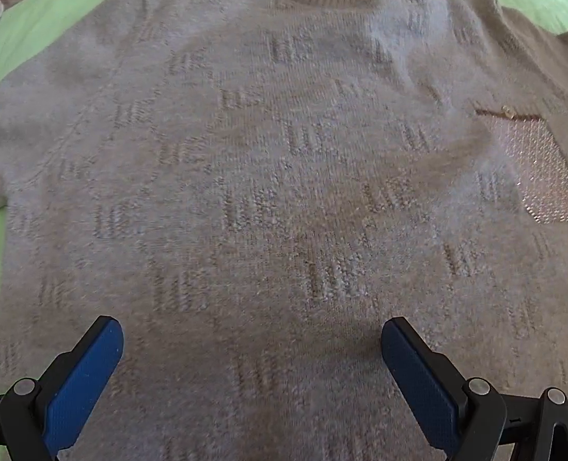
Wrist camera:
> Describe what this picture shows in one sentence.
A grey-beige knitted garment with a small patch of different mesh-like material lies spread over a pale green surface, with two dark blue-padded gripper fingers at the bottom of the view.
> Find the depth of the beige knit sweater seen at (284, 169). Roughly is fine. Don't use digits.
Six inches
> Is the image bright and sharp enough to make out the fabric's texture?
Yes, the light is soft and fairly even, and the knit texture is visible though the image is a little soft.
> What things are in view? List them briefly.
Knitted garment, pale green surface, two gripper fingers
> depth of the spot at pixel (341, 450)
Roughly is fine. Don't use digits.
Four inches
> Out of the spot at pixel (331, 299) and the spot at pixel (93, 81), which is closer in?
The spot at pixel (331, 299)
